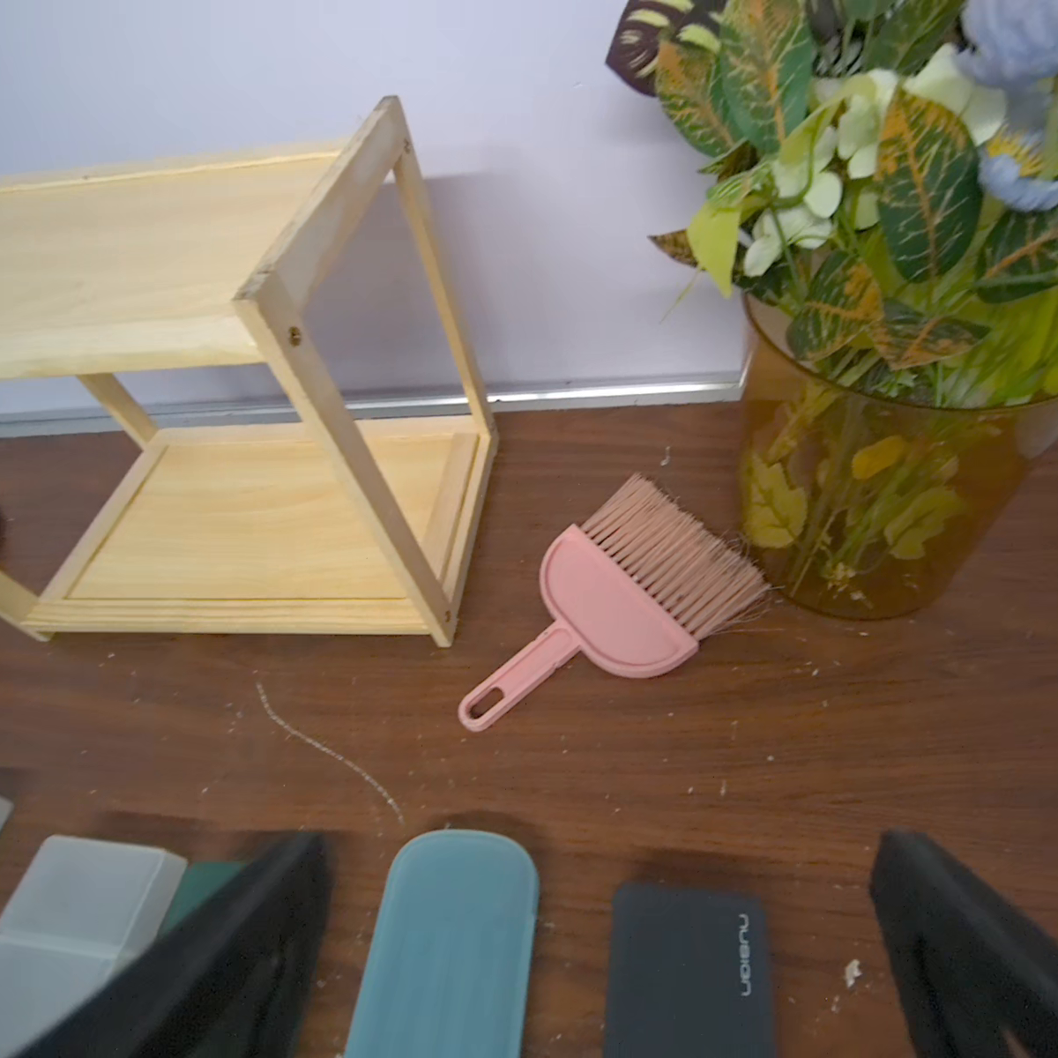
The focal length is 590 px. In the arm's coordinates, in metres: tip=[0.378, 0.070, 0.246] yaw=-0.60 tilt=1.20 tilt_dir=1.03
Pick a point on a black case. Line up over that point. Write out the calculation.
Black case: pixel (687, 971)
Where the gripper would land: (643, 1015)
Offset right in the picture ≈ 0.020 m
Offset up in the picture ≈ 0.014 m
Picture right, in the arm's axes = (cos(yaw), sin(yaw)) = (cos(-0.60), sin(-0.60)) = (0.825, -0.565)
Picture up, in the arm's axes = (-sin(yaw), cos(yaw)) = (0.565, 0.825)
Move = offset right × picture right + offset up × picture up = 0.020 × (0.825, -0.565) + 0.014 × (0.565, 0.825) = (0.024, 0.000) m
Target = tip + move = (0.378, 0.070) + (0.024, 0.000) = (0.402, 0.070) m
Length of the move = √(0.024² + 0.000²) = 0.024 m
Lined up already (within 0.02 m)? 0.024 ≥ 0.02, so no
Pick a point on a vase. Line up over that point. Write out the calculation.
Vase: pixel (885, 512)
Where the gripper would land: (643, 1015)
Offset right in the picture ≈ 0.137 m
Offset up in the picture ≈ 0.179 m
Picture right, in the arm's axes = (cos(yaw), sin(yaw)) = (cos(-0.60), sin(-0.60)) = (0.825, -0.565)
Picture up, in the arm's axes = (-sin(yaw), cos(yaw)) = (0.565, 0.825)
Move = offset right × picture right + offset up × picture up = 0.137 × (0.825, -0.565) + 0.179 × (0.565, 0.825) = (0.214, 0.070) m
Target = tip + move = (0.378, 0.070) + (0.214, 0.070) = (0.592, 0.140) m
Length of the move = √(0.214² + 0.070²) = 0.225 m
Lined up already (within 0.02 m)? 0.225 ≥ 0.02, so no
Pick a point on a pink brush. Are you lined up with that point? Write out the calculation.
Pink brush: pixel (618, 596)
Where the gripper would land: (643, 1015)
Offset right in the picture ≈ -0.001 m
Offset up in the picture ≈ 0.207 m
Picture right, in the arm's axes = (cos(yaw), sin(yaw)) = (cos(-0.60), sin(-0.60)) = (0.825, -0.565)
Picture up, in the arm's axes = (-sin(yaw), cos(yaw)) = (0.565, 0.825)
Move = offset right × picture right + offset up × picture up = -0.001 × (0.825, -0.565) + 0.207 × (0.565, 0.825) = (0.116, 0.171) m
Target = tip + move = (0.378, 0.070) + (0.116, 0.171) = (0.494, 0.241) m
Length of the move = √(0.116² + 0.171²) = 0.207 m
Lined up (within 0.02 m)? 0.207 ≥ 0.02, so no
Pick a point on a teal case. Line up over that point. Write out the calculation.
Teal case: pixel (453, 935)
Where the gripper would land: (643, 1015)
Offset right in the picture ≈ -0.089 m
Offset up in the picture ≈ 0.029 m
Picture right, in the arm's axes = (cos(yaw), sin(yaw)) = (cos(-0.60), sin(-0.60)) = (0.825, -0.565)
Picture up, in the arm's axes = (-sin(yaw), cos(yaw)) = (0.565, 0.825)
Move = offset right × picture right + offset up × picture up = -0.089 × (0.825, -0.565) + 0.029 × (0.565, 0.825) = (-0.057, 0.074) m
Target = tip + move = (0.378, 0.070) + (-0.057, 0.074) = (0.321, 0.144) m
Length of the move = √((-0.057)² + 0.074²) = 0.093 m
Lined up already (within 0.02 m)? 0.093 ≥ 0.02, so no
